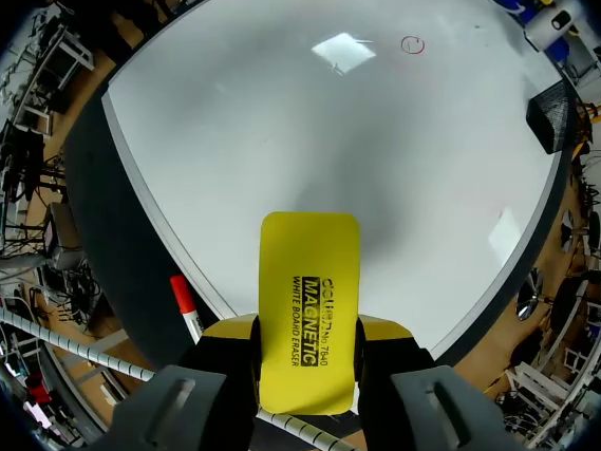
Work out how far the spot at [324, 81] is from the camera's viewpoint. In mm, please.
That's 182 mm.
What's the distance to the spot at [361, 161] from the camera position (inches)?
Approximately 7.0 in.
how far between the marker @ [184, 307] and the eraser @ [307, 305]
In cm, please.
I'd say 15.4 cm.
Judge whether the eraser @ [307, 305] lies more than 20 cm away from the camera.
no
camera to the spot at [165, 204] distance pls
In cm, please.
Maybe 19.2 cm.
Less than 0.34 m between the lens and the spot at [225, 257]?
yes
